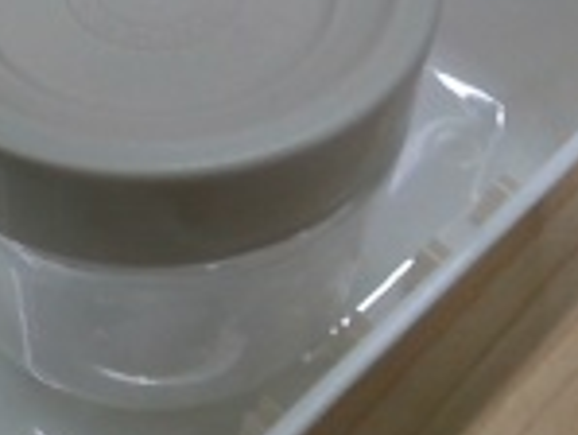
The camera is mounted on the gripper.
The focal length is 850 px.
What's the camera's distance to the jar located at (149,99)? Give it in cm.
around 10.3cm
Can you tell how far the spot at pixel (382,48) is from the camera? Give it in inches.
around 4.2in
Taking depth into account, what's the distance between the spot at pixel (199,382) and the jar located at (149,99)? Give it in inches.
around 3.2in
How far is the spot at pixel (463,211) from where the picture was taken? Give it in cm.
around 20.8cm
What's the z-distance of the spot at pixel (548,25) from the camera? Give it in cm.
around 20.1cm
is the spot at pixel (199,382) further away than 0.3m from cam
no
